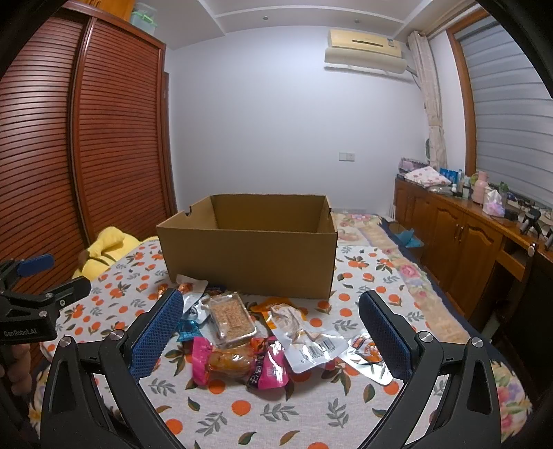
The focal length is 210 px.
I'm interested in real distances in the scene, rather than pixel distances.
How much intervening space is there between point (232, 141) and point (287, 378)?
7.319ft

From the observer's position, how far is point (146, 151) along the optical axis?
42.52 inches

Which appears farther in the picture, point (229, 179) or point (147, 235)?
point (229, 179)

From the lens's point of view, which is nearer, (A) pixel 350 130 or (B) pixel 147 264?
(B) pixel 147 264

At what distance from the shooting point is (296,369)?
0.599 feet

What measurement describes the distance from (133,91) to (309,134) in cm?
164.9

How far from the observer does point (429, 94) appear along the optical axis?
131.0 cm

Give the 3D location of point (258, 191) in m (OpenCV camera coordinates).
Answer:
(-0.132, -0.404, 2.269)

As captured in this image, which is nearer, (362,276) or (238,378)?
(238,378)

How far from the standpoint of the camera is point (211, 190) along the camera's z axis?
2310 millimetres

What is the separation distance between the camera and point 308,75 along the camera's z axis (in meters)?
1.743

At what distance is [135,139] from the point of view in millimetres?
960

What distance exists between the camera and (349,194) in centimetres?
217.2

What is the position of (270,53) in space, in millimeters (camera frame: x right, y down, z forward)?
(-9, -1855, 1677)

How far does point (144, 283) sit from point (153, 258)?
0.114 m

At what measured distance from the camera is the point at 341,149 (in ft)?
6.563

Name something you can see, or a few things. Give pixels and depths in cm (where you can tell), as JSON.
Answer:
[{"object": "pink pack", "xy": [238, 362], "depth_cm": 19.8}, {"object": "open cardboard box", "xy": [249, 262], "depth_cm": 32.9}, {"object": "wooden sideboard", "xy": [459, 241]}, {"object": "barcode", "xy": [320, 349], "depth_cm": 20.5}]

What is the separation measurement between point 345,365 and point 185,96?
2618mm
